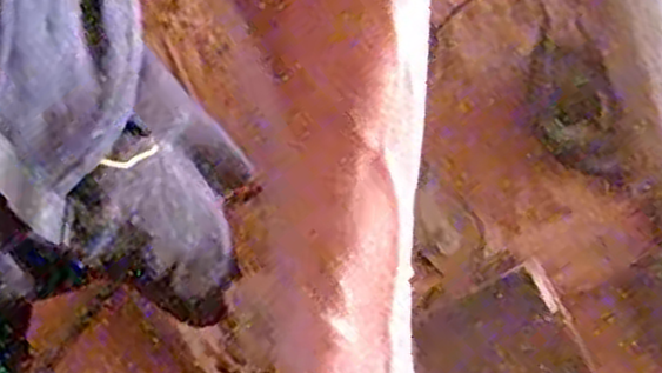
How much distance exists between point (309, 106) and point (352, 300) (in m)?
0.071

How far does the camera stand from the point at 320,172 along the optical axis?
323 mm

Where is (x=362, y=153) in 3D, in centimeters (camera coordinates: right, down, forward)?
(1.1, -1.1, 31.8)

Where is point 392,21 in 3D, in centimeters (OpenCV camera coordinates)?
(2.0, -5.5, 30.8)

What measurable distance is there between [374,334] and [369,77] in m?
0.096

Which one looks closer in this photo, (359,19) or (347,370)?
(359,19)

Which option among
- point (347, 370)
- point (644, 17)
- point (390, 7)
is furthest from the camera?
point (644, 17)

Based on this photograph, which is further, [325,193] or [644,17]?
[644,17]

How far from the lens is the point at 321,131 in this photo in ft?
1.050

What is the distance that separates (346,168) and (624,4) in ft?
0.786

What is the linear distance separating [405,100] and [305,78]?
1.47 inches

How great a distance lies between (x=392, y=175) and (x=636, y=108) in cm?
20.3

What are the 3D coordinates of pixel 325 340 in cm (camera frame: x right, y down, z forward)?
(-0.2, 5.5, 33.4)

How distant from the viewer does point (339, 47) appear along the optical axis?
310 millimetres

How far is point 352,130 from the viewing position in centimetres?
31.8

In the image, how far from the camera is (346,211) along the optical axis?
32.3 cm

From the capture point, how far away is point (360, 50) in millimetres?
310

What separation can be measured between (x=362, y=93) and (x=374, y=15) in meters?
0.027

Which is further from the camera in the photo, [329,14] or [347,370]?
[347,370]

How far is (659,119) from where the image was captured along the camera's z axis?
47.0 centimetres

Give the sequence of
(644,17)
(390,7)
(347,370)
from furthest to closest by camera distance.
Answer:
(644,17) > (347,370) > (390,7)

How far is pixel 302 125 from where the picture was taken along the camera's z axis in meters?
0.322

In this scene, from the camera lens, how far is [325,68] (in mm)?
314
